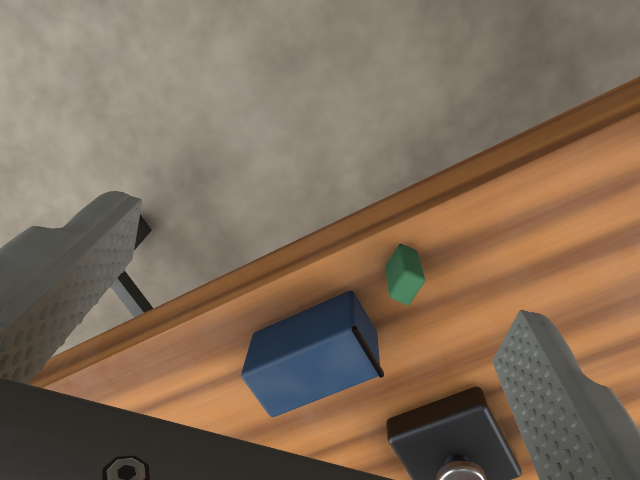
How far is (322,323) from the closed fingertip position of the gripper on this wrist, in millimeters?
266

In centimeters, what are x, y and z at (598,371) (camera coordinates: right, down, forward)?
(24.4, 11.5, 46.3)

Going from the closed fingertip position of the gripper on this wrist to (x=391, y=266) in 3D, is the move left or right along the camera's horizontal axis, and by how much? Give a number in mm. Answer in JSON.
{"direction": "right", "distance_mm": 54}

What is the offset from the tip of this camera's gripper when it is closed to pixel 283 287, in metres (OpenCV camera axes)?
(-0.033, 0.027, 0.291)

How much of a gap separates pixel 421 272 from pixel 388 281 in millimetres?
28

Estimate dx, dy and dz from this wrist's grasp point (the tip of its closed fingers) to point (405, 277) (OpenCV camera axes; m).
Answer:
(0.059, 0.014, 0.225)

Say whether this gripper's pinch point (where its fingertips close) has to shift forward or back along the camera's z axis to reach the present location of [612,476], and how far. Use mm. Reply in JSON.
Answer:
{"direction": "back", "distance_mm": 53}

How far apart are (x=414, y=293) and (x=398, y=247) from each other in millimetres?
47

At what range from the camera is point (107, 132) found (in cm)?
126.9

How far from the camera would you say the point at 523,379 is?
5.48 inches

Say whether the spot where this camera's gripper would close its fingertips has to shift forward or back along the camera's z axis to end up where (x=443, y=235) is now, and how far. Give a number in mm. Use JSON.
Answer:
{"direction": "forward", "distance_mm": 265}

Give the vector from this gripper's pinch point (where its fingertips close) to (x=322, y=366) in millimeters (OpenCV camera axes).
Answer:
(0, 84, 249)

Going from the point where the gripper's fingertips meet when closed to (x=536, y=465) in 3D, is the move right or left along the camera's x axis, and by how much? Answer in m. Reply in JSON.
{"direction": "right", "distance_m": 0.049}

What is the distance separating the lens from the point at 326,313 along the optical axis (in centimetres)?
42.4

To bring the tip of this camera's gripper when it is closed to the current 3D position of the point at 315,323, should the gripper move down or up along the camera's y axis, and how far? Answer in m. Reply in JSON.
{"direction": "down", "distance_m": 0.054}

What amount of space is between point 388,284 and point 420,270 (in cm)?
2.7

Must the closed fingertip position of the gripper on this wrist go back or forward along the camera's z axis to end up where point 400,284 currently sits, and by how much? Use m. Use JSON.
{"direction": "forward", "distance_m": 0.228}

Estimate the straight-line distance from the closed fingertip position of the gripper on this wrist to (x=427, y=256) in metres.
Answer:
0.286

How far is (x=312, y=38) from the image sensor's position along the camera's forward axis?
1.158 m

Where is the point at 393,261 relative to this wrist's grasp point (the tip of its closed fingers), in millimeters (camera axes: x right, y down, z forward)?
(55, 4, 259)
